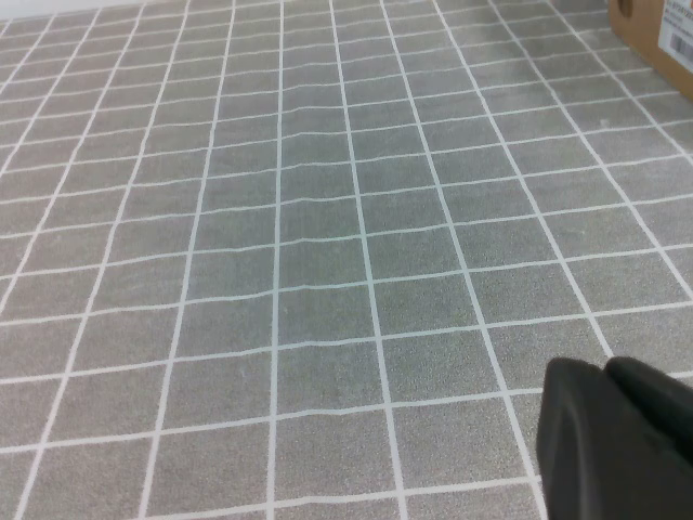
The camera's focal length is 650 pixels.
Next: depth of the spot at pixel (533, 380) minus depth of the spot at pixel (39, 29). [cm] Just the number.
-36.7
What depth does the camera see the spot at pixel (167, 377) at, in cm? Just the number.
28.3
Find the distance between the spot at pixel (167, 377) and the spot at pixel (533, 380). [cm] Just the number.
15.3
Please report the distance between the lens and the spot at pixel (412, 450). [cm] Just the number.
24.5
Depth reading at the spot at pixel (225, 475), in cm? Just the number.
24.4
